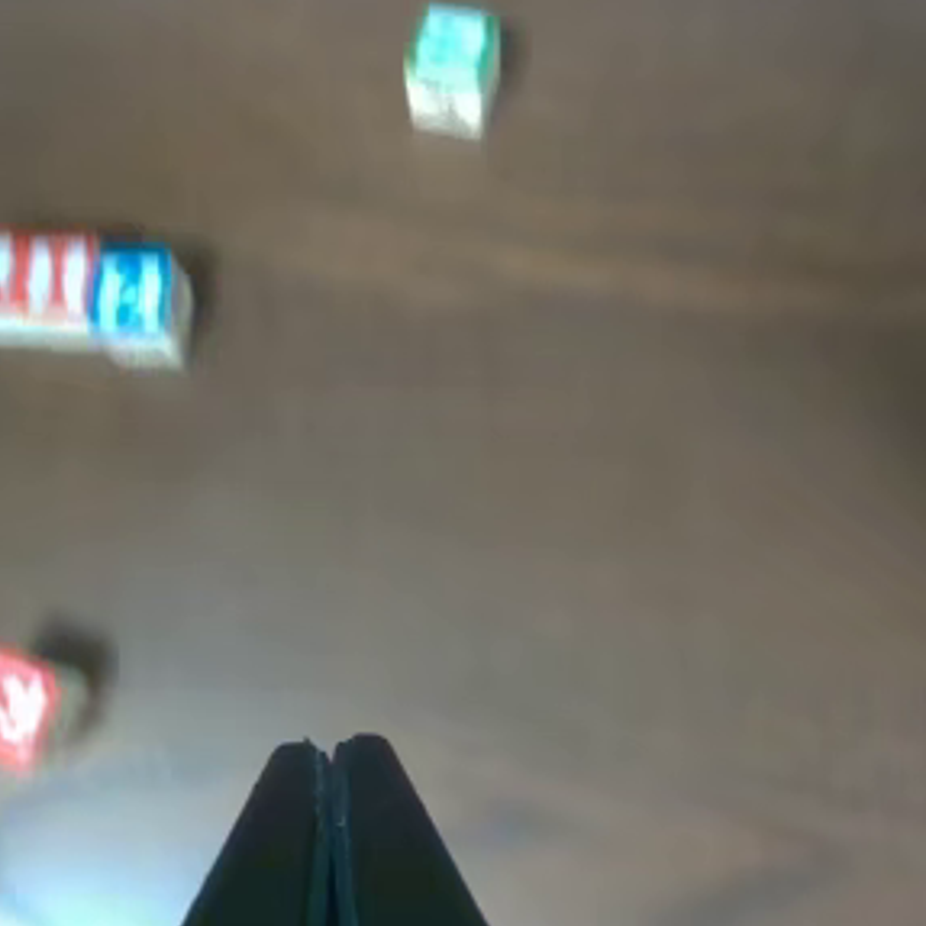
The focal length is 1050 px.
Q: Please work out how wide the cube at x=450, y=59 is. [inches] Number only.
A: 1.3
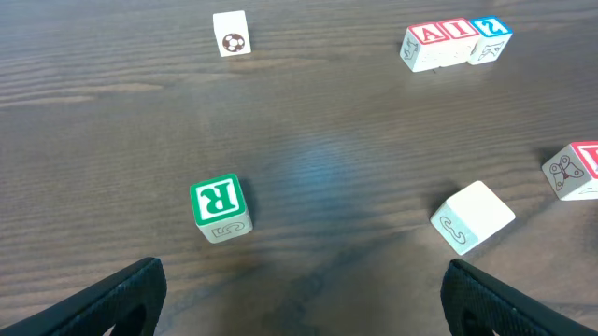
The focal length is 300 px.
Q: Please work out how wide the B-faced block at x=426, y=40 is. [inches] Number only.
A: 1.4
